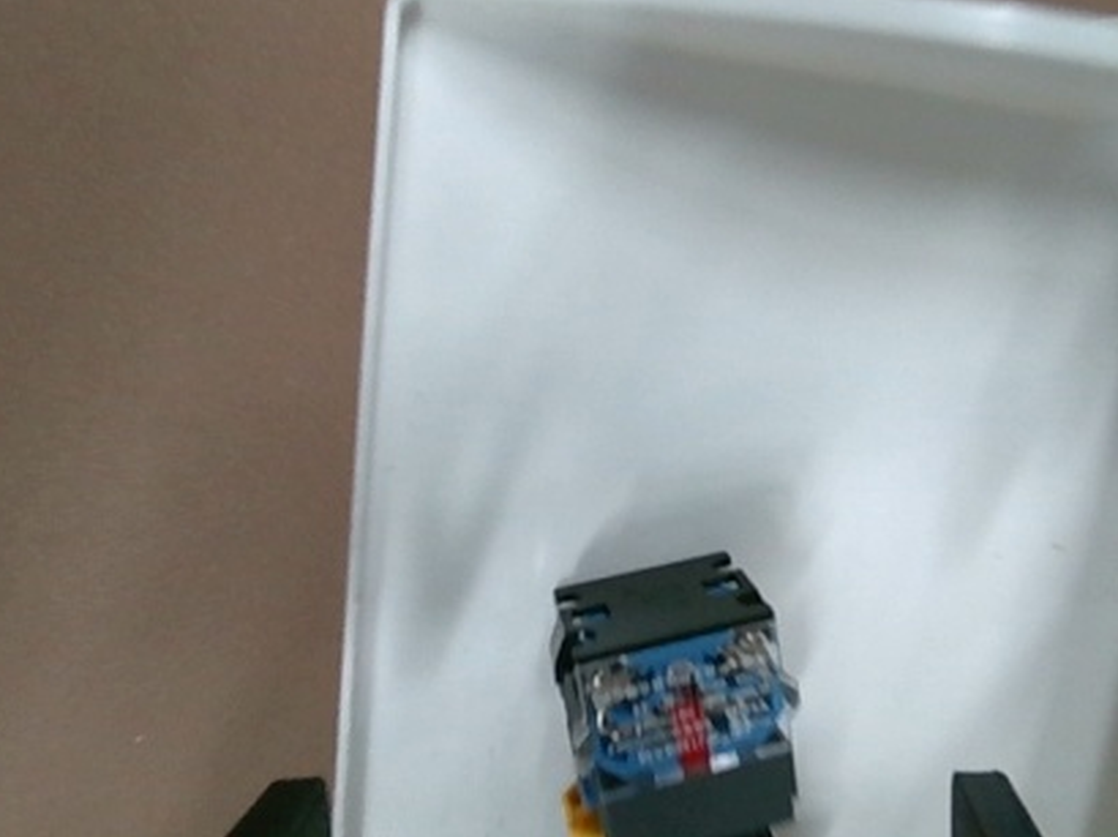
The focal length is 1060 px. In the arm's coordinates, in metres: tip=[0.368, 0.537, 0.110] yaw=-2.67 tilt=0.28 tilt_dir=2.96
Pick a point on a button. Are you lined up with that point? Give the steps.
Button: at (680, 772)
Going straight down, the gripper lands at: (634, 770)
Error right in the image: about 0.007 m
Error up in the image: about -0.001 m
Image right, in the arm's axes = (cos(yaw), sin(yaw)) = (cos(-2.67), sin(-2.67)) = (-0.891, -0.454)
Image up, in the arm's axes = (-sin(yaw), cos(yaw)) = (0.454, -0.891)
Move = error right * image right + error up * image up = 0.007 * (-0.891, -0.454) + (-0.001) * (0.454, -0.891) = (-0.007, -0.002) m
Goal = tip + move = (0.368, 0.537) + (-0.007, -0.002) = (0.361, 0.535) m
Distance to move = sqrt((-0.007)^2 + (-0.002)^2) = 0.007 m
Lined up (within 0.02 m)? 0.007 < 0.02, so yes
